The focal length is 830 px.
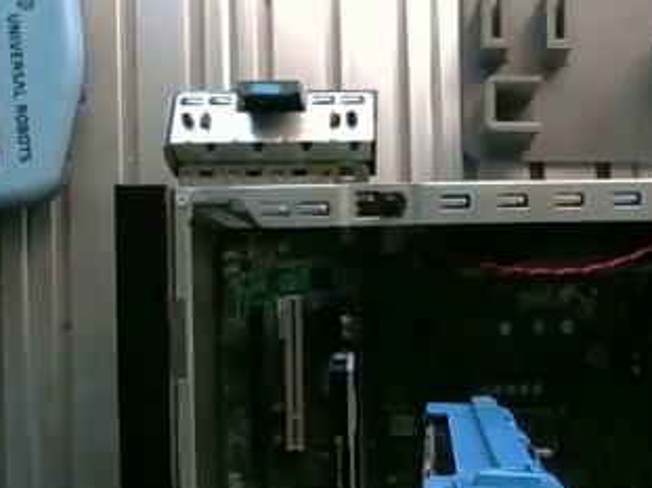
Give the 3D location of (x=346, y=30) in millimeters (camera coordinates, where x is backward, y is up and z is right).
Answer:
(-500, 126, 14)

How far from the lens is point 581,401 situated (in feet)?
1.480

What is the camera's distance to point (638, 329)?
1.482 ft

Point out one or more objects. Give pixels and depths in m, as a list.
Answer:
- motherboard (302,413): 0.459 m

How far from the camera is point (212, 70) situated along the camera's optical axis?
1.660ft

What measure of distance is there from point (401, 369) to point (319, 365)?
0.046m

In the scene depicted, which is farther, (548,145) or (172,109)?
(548,145)

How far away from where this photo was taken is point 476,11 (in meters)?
0.485

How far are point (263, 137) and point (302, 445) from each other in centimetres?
18.2

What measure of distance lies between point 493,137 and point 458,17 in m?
0.086

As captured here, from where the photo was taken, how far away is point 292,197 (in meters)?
0.321

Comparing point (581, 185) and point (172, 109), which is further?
point (172, 109)

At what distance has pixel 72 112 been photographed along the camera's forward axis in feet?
1.551

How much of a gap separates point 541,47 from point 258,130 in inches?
7.67

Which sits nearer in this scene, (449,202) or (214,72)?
(449,202)

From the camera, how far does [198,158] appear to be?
37.0cm

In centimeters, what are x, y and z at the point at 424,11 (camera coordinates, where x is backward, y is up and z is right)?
(-49.7, 13.8, 6.0)

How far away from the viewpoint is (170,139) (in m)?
0.365
